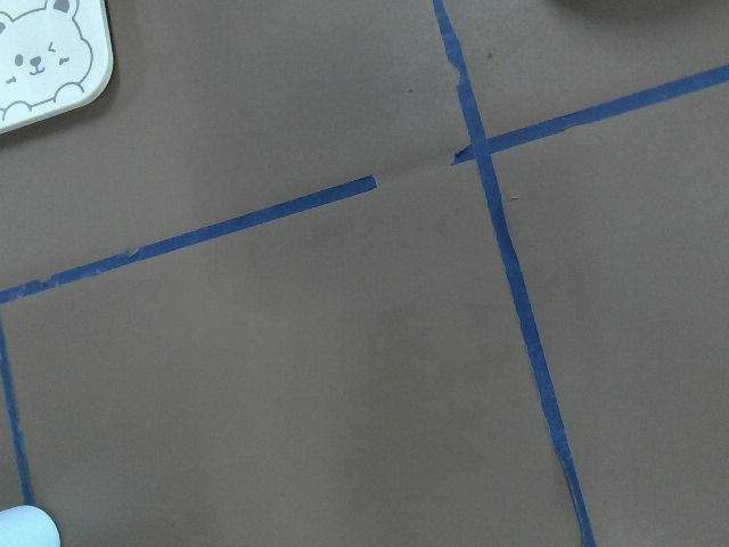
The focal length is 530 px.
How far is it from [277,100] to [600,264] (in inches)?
9.61

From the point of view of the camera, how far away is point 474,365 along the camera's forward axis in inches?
13.40

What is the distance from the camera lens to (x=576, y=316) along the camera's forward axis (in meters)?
0.328

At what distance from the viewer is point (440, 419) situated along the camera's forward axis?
344mm

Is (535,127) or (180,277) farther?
(180,277)

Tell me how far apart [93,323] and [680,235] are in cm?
41.0

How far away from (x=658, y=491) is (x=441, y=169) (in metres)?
0.239

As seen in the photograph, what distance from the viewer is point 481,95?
0.345 m

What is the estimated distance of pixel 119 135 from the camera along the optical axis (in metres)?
0.401

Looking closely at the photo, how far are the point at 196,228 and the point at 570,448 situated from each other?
0.962 ft

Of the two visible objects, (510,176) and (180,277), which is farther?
(180,277)

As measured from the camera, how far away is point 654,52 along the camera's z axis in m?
0.323

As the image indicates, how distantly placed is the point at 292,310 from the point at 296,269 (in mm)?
29

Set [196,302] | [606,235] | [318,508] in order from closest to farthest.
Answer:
[606,235], [318,508], [196,302]

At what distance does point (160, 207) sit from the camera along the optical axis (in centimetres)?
39.2

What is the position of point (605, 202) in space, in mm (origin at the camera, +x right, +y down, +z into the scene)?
(148, -43, 327)

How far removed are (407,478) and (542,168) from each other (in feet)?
0.720

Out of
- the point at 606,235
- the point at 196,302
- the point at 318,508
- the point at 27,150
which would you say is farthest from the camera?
the point at 27,150

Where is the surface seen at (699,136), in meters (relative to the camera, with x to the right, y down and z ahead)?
(0.201, -0.082, 0.316)

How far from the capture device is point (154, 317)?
0.390 m

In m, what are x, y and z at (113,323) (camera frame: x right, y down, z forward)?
(-0.190, 0.039, 0.397)

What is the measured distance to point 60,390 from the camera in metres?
0.405

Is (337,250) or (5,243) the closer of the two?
(337,250)
